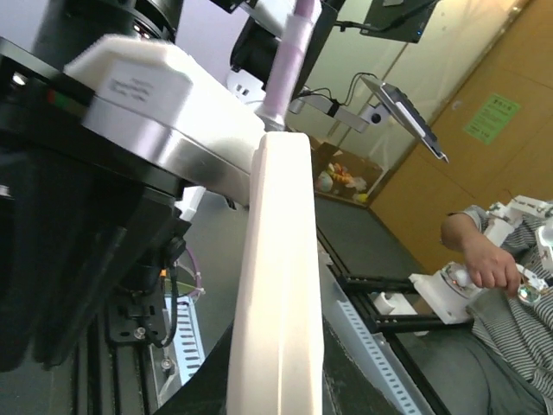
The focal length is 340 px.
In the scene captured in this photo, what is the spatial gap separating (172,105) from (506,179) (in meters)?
3.331

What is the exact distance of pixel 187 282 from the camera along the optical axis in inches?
21.14

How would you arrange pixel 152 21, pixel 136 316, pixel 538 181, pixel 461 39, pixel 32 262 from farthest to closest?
pixel 461 39, pixel 538 181, pixel 136 316, pixel 152 21, pixel 32 262

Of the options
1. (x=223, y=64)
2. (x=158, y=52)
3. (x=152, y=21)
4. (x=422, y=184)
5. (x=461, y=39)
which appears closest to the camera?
(x=158, y=52)

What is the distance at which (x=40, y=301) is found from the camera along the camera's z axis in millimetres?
120

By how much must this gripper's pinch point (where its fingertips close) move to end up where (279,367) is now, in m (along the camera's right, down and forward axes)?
(0.000, -0.005, -0.035)

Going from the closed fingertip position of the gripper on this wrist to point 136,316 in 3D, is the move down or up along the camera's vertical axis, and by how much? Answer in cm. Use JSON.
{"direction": "down", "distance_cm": 10.2}

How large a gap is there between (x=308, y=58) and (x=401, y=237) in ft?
11.030

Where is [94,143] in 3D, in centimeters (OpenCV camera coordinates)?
(-6.6, -2.4, 12.2)

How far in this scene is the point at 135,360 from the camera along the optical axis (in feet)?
0.245

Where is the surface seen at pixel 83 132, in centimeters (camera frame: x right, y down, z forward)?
(-6.9, -2.7, 11.9)

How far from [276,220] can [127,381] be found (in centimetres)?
4.7

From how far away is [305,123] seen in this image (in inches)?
118.12

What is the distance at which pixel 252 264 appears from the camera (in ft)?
0.243

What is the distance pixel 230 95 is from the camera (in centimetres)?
9.2

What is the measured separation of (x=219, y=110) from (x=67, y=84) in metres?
0.064

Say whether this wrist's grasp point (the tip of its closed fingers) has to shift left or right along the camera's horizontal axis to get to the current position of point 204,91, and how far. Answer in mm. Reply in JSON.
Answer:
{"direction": "left", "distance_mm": 19}

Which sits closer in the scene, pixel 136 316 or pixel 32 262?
pixel 32 262

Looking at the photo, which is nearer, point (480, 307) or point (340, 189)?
point (480, 307)

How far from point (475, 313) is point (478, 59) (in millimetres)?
3140

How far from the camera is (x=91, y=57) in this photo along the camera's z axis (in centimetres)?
10.6

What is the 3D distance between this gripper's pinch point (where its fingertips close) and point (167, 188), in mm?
85

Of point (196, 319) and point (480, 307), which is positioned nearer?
point (196, 319)

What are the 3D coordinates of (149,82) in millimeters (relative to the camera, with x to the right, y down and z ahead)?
(-33, -32, 86)

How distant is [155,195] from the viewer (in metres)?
0.145

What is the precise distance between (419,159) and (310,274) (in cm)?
374.3

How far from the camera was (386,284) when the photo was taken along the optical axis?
2.782ft
